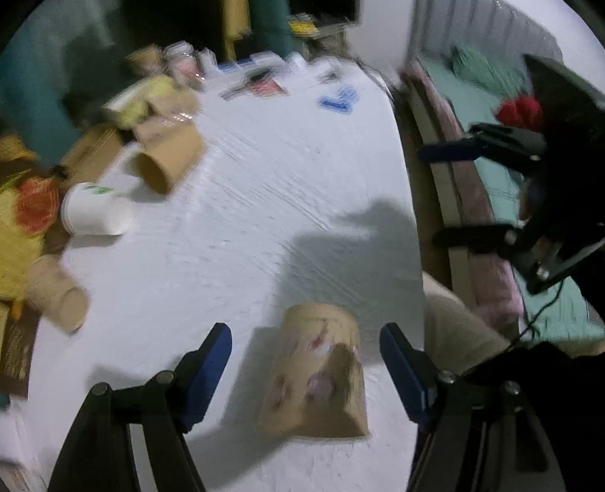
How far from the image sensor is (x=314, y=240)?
0.800 feet

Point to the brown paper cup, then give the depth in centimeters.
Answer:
[319,370], 12.6 centimeters

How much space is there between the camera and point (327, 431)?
0.378 feet

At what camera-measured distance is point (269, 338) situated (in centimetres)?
19.8

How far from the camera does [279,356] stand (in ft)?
0.47

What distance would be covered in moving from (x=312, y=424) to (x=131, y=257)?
0.26 m

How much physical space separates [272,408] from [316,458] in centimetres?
8.6

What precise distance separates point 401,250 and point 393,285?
1.59 inches

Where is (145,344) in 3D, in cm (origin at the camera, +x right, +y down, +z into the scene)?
(-15.4, 9.4, 19.2)

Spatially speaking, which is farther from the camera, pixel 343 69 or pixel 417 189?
pixel 417 189

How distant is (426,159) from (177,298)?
25.7 cm

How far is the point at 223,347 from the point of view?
105 mm

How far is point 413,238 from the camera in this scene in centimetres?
24.3

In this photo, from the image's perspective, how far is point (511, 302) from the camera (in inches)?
19.27

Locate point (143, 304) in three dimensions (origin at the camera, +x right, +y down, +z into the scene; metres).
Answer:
(-0.166, 0.058, 0.213)

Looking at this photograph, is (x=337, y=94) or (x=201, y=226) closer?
(x=201, y=226)

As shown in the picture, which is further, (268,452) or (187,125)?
(187,125)

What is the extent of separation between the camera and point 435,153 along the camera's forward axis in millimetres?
168

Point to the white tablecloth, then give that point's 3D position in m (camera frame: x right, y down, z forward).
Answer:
(267,189), at (-0.040, -0.066, 0.279)
